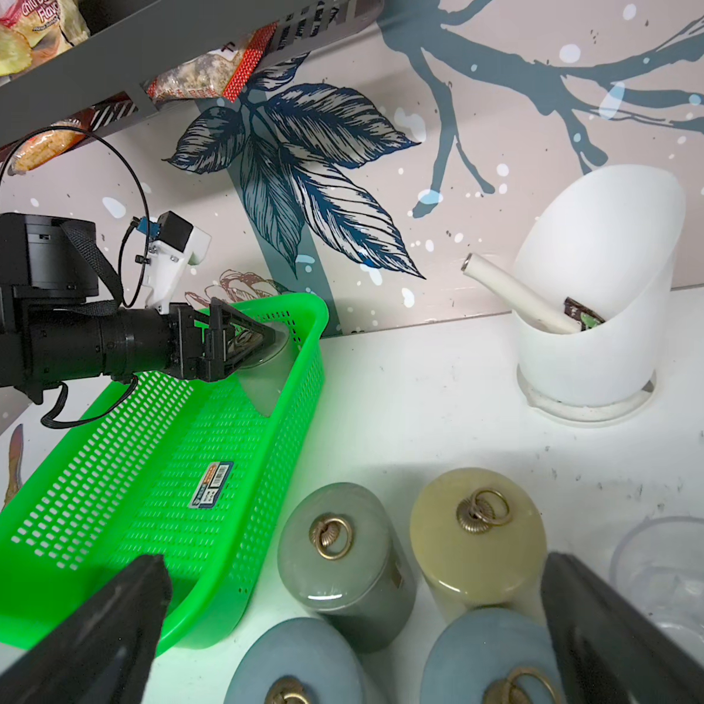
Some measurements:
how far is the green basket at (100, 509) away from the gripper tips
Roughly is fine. 18 in
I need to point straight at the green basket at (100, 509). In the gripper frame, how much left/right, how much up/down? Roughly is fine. 11 in left, then 10 in down
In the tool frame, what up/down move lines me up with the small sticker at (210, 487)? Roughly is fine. 9 in down
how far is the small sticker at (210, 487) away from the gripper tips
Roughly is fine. 15 in
